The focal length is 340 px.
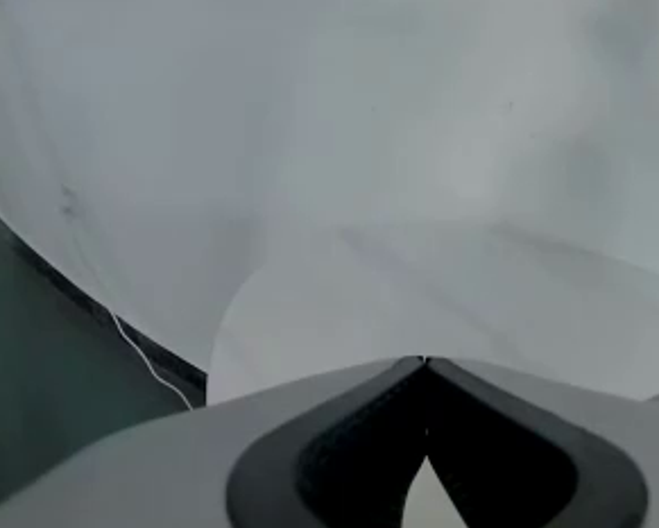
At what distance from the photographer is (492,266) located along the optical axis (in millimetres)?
400

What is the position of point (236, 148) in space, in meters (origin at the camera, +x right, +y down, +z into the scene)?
(-0.211, -0.245, 0.736)

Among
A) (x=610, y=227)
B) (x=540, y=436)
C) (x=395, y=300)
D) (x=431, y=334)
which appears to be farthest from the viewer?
(x=610, y=227)

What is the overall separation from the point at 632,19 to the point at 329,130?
23.89 inches

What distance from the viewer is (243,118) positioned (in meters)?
0.704

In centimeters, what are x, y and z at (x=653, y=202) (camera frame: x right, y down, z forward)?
(56.7, -8.5, 42.8)

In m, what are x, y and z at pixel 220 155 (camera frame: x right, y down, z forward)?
(-0.252, -0.236, 0.760)

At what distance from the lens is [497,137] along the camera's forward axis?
0.509m

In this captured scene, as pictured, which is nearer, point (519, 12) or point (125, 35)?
point (519, 12)

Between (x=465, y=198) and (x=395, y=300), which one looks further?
(x=465, y=198)

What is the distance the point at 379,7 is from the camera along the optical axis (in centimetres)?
51.0

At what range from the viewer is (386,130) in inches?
23.14

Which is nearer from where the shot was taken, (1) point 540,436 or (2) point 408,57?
(1) point 540,436

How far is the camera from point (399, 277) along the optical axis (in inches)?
13.25

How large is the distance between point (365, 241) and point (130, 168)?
815 millimetres

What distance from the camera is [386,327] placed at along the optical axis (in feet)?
0.859

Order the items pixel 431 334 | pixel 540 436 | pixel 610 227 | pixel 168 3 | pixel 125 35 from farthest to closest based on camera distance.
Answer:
pixel 125 35 → pixel 168 3 → pixel 610 227 → pixel 431 334 → pixel 540 436

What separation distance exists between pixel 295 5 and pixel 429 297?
0.623 metres

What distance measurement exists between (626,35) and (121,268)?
4.624 feet

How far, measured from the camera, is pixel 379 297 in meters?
0.297

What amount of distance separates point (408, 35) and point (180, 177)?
2.068 feet

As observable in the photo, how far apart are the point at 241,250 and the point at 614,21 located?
2.963 ft

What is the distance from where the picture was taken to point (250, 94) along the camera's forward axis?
678 mm
